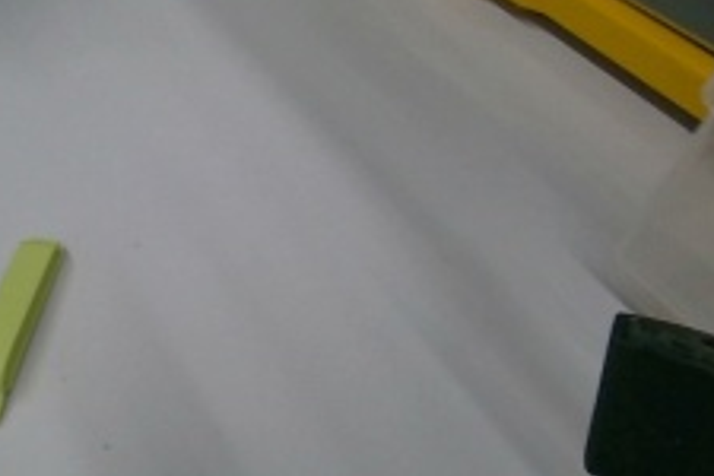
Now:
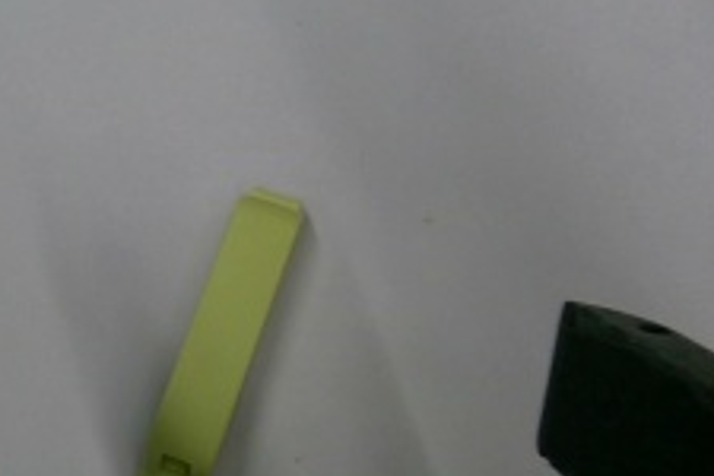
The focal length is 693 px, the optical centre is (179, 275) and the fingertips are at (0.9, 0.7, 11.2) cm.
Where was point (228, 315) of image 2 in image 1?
[10, 294]
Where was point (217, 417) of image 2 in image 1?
[3, 348]
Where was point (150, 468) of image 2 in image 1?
out of view
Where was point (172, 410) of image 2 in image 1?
out of view
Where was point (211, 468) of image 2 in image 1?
[3, 380]
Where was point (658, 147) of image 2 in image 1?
[262, 191]
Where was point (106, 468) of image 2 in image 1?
out of view
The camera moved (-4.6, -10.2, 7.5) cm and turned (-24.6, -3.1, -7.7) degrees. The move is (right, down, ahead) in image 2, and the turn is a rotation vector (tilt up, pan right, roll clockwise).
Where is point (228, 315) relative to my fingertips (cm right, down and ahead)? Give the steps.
Same point in image 1: (10, 294)
Lens distortion: small
Corrected for the turn = (10, 294) rotated by (24.6, 3.1, 7.7) degrees = (56, -40)
Parallax in y = -40 - 315 = -355 px
Pixels from centre = -40 - 275 = -315 px
Depth = (focal length · move down - pixels from centre · move ahead) / parallax = (693 · (-10.2) - (-315) · 7.5) / (-355) = (-7068.6 - (-2362.5)) / (-355) = -4706.1 / (-355) = 13.3 cm
Right of the camera = (x - centre x) · depth / focal length = (228 - 179) · 13.3 / 693 = 0.9 cm
Down from the camera = (y - centre y) · depth / focal length = (315 - 275) · 13.3 / 693 = 0.8 cm
Offset = (right, down, depth) - fingertips = (0.9, 0.8, 13.3) - (0.9, 0.7, 11.2) = (0.0, 0.1, 2.1) cm
If I closed now, would that point be between the fingertips? no
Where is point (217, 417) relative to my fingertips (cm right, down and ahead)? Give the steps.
Same point in image 1: (3, 348)
Lens distortion: small
Corrected for the turn = (3, 348) rotated by (24.6, 3.1, 7.7) degrees = (46, 20)
Parallax in y = 20 - 417 = -397 px
Pixels from centre = 20 - 275 = -255 px
Depth = (focal length · move down - pixels from centre · move ahead) / parallax = (693 · (-10.2) - (-255) · 7.5) / (-397) = (-7068.6 - (-1912.5)) / (-397) = -5156.1 / (-397) = 13.0 cm
Right of the camera = (x - centre x) · depth / focal length = (217 - 179) · 13.0 / 693 = 0.7 cm
Down from the camera = (y - centre y) · depth / focal length = (417 - 275) · 13.0 / 693 = 2.7 cm
Offset = (right, down, depth) - fingertips = (0.7, 2.7, 13.0) - (0.9, 0.7, 11.2) = (-0.2, 2.0, 1.8) cm
If I closed now, would that point be between the fingertips? no
